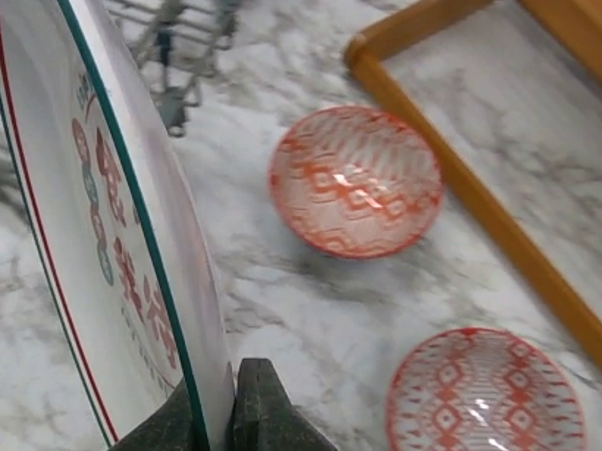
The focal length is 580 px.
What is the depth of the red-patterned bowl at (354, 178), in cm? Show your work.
Real span ≈ 10.8 cm
Edges: (301, 236), (409, 128)
Span in the image = √((409 − 301)² + (236 − 128)²) = 153 px
Depth = focal length × real span / span in the image = 580 × 10.8 / 153 = 40.9 cm
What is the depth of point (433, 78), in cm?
49.2
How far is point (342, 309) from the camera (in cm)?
42.5
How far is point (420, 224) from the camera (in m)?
0.392
